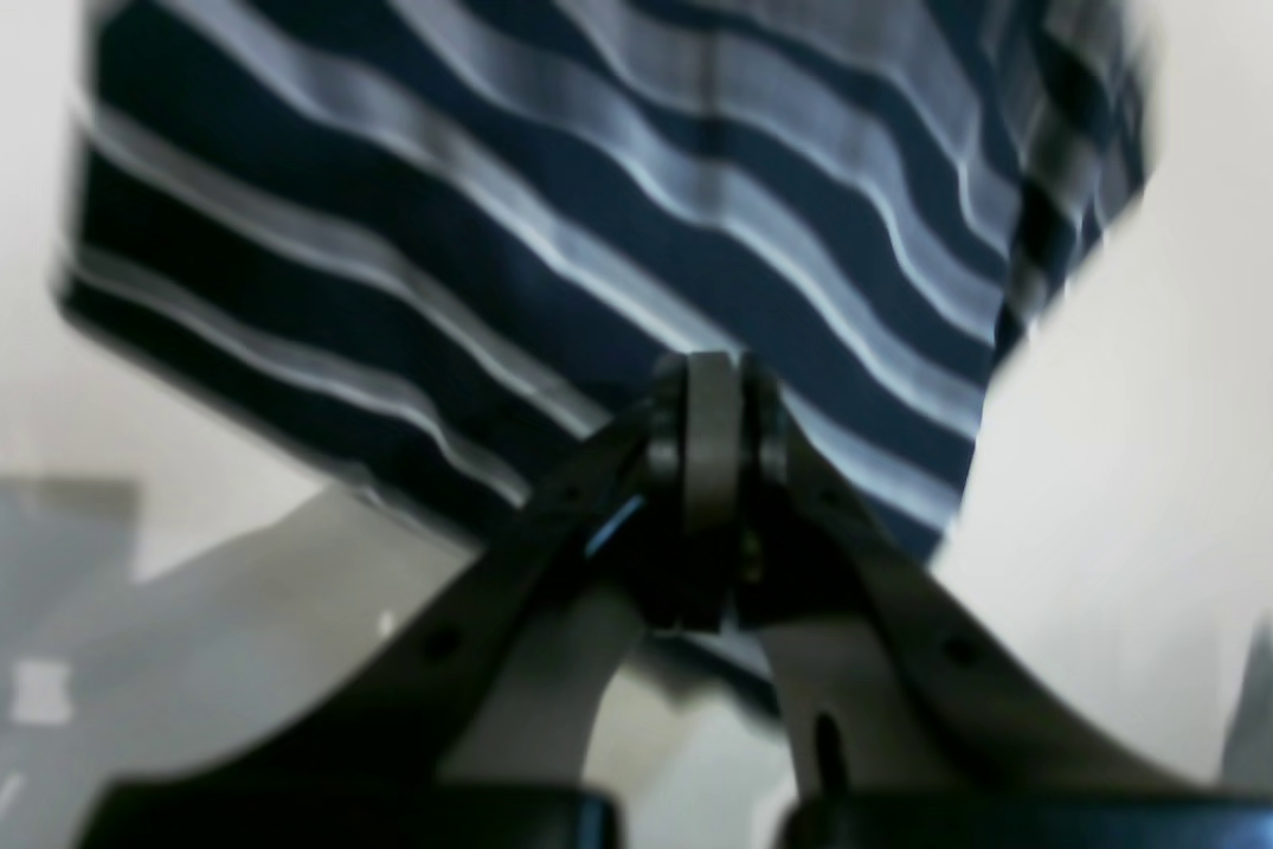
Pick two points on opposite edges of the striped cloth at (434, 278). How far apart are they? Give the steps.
Actual size ≈ 35.6 cm
Endpoints: (68, 278), (1066, 278)
Size in the image = 1066 − 68 = 998 px
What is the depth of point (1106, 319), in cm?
30.2
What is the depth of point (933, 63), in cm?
25.2
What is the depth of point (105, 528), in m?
0.184
